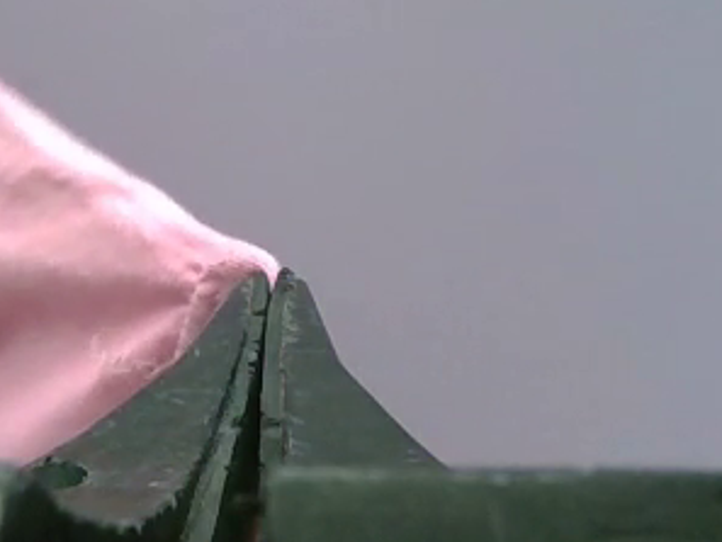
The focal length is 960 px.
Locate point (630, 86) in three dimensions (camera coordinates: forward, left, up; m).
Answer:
(0.700, -0.197, 0.135)

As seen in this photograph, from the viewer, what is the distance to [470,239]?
30.19 inches

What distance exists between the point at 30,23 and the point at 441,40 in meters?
0.359

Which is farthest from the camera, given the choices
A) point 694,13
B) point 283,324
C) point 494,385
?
point 494,385

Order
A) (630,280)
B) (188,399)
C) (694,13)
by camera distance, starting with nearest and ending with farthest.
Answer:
(188,399)
(694,13)
(630,280)

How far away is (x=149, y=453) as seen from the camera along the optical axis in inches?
3.19

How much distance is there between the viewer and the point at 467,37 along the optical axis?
0.718 metres

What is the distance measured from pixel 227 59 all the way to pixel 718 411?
47.4cm

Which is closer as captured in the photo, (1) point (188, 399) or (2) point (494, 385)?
(1) point (188, 399)

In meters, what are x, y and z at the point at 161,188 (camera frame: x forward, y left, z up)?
(0.821, 0.173, 0.072)

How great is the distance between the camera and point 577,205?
2.417 feet

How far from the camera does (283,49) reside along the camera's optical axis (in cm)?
75.6

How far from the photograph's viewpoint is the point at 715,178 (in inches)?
27.75

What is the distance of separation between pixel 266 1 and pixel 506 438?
0.409 metres

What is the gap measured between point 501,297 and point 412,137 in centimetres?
14.7

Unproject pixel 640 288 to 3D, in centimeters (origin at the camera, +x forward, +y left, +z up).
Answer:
(74.4, -21.2, -1.2)

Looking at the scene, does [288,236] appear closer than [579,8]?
No

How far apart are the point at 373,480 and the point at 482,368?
77.4 centimetres

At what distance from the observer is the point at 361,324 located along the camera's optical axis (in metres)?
0.817

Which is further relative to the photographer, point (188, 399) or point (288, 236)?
point (288, 236)

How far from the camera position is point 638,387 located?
77.0 centimetres

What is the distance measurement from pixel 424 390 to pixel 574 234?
0.186 metres

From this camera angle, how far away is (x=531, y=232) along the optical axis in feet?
2.469
